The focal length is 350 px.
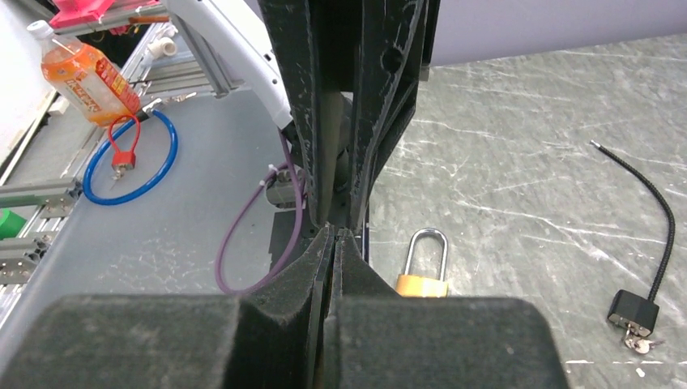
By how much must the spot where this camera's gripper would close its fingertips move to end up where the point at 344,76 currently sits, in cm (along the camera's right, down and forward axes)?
(0.3, -7.0, 0.7)

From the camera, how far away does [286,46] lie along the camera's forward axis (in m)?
0.132

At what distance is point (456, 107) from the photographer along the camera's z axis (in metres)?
0.575

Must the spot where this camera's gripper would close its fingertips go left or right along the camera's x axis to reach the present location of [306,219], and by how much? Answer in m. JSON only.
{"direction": "left", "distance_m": 0.052}

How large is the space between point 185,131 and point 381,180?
39.9 cm

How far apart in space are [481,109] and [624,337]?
358mm

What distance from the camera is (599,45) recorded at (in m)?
0.602

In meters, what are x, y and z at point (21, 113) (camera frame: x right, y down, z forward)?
(-1.981, -0.482, 2.099)

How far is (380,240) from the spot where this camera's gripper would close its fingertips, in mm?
311

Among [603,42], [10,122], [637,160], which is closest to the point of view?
[637,160]

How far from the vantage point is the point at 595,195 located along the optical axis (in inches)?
17.17

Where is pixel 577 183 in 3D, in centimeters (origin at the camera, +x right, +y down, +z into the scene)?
(29.4, -1.2, 45.1)

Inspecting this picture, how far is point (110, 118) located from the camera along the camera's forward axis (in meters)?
0.692

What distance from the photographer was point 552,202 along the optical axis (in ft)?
1.449

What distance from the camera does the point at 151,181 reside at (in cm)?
58.4

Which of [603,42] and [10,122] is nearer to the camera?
[603,42]

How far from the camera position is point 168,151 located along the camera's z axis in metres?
0.633

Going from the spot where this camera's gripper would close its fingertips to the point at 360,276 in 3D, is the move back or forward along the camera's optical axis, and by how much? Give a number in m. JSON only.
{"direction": "back", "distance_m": 0.058}

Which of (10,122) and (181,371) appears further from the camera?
(10,122)

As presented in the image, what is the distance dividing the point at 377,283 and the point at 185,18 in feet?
1.311

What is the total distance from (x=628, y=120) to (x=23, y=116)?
9.514 ft

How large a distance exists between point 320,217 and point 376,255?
29.2 centimetres

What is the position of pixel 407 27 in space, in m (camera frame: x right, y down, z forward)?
(0.020, -0.057, 0.121)

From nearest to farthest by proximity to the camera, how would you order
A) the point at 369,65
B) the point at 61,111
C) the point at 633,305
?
1. the point at 369,65
2. the point at 633,305
3. the point at 61,111

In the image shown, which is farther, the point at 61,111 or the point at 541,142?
the point at 61,111

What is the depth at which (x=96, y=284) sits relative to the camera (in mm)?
493

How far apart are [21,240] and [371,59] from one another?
676 millimetres
